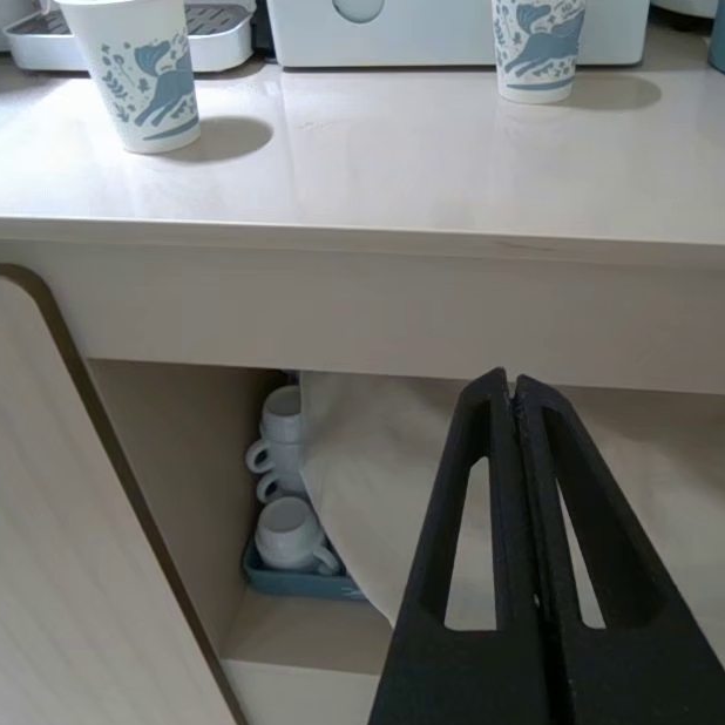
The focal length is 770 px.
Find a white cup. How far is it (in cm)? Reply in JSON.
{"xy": [290, 535], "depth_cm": 79.0}
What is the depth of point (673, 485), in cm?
67.3
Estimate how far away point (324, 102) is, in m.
0.545
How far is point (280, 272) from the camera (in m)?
0.436
